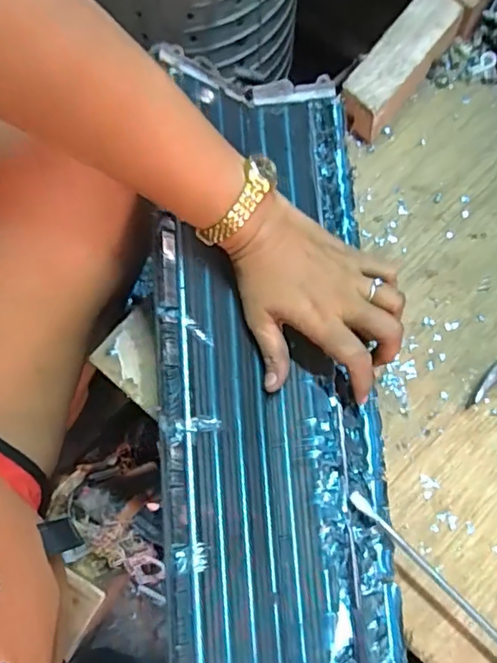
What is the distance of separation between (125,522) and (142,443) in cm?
10.8

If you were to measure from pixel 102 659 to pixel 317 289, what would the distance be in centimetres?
53.9

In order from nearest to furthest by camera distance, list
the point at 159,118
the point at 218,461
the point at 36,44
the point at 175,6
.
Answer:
the point at 36,44 < the point at 159,118 < the point at 218,461 < the point at 175,6

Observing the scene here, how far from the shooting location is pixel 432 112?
519 mm

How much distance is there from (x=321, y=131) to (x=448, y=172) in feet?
0.375

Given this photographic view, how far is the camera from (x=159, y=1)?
649mm

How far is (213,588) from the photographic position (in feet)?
1.115

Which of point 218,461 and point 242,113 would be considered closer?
point 218,461

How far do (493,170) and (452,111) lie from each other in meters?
0.067

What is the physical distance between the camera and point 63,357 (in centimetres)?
45.7

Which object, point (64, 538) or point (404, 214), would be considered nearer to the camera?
point (64, 538)

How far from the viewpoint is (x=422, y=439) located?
42.2 centimetres

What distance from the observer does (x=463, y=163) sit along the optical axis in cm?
49.9

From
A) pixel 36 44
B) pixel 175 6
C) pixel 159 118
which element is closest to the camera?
pixel 36 44

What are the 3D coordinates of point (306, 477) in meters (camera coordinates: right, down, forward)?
(0.043, 0.109, 0.394)

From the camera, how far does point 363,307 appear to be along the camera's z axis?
15.32 inches

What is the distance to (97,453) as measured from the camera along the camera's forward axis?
76.4 cm

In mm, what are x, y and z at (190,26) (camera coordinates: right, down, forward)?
(-61, -325, 677)

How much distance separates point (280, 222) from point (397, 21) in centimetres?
23.8

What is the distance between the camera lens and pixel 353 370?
38.1cm

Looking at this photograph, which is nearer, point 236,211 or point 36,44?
point 36,44

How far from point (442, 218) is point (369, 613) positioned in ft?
1.063

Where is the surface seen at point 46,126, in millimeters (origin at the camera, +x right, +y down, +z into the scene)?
(-104, -102, 315)
